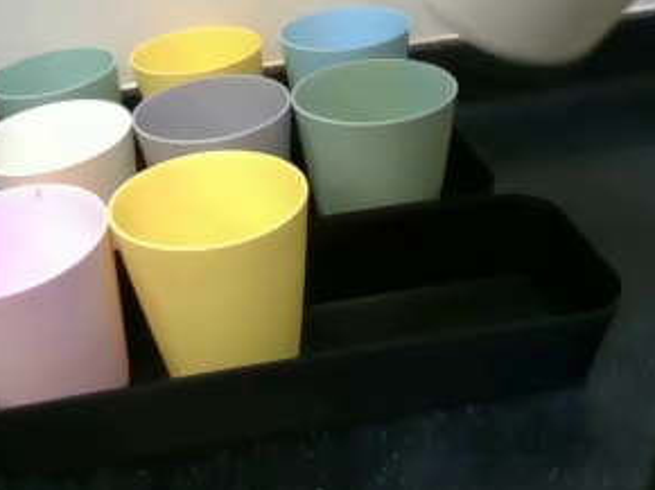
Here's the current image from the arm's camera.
(1) Determine the physical width of the yellow cup near (213, 258).
Solution: 6.6 cm.
(2) Range to the yellow cup near (213, 258)?
Solution: 25.1 cm.
